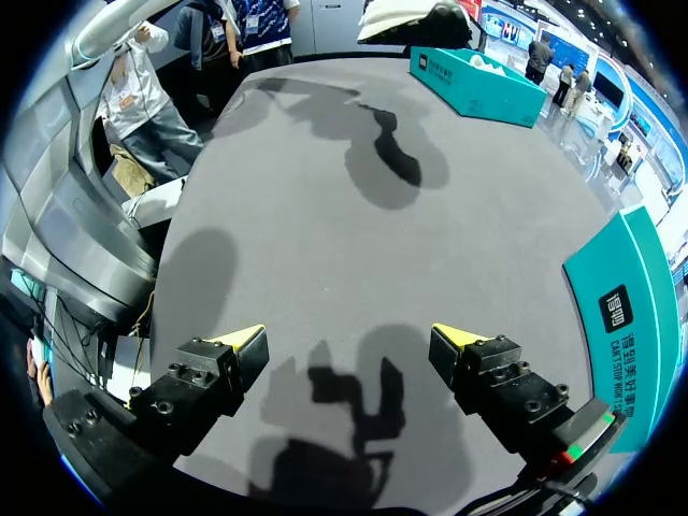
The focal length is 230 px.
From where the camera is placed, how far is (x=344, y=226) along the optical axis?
0.927 feet

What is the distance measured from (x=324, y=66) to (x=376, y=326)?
0.916 meters

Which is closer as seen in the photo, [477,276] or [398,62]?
[477,276]

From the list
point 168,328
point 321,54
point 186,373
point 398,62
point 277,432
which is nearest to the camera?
point 186,373

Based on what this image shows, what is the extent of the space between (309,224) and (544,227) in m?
0.376

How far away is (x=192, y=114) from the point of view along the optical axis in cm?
170.5

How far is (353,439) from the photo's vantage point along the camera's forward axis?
0.525 feet

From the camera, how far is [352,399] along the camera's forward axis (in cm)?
18.3

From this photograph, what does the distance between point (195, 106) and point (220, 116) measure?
203.4cm

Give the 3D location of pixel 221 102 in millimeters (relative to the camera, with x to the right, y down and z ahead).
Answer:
(-1303, -1491, 1721)

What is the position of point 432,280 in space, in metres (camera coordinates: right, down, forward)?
(0.094, 0.036, 0.243)

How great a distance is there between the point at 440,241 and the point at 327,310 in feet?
0.520

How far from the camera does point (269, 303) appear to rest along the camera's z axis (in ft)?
0.768

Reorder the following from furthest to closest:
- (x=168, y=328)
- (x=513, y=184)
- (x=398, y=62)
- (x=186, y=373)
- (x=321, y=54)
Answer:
1. (x=321, y=54)
2. (x=398, y=62)
3. (x=513, y=184)
4. (x=168, y=328)
5. (x=186, y=373)

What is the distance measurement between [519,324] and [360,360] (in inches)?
7.68

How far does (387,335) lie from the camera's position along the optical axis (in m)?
0.214

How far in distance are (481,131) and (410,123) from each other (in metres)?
0.175

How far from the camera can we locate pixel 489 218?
0.283m

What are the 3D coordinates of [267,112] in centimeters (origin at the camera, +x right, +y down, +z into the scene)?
(-20.1, -33.3, 46.3)

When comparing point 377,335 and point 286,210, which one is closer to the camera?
point 377,335

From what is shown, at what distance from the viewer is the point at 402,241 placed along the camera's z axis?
0.882 feet

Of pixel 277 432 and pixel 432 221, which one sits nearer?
pixel 277 432

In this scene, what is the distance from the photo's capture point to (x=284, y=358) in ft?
0.669
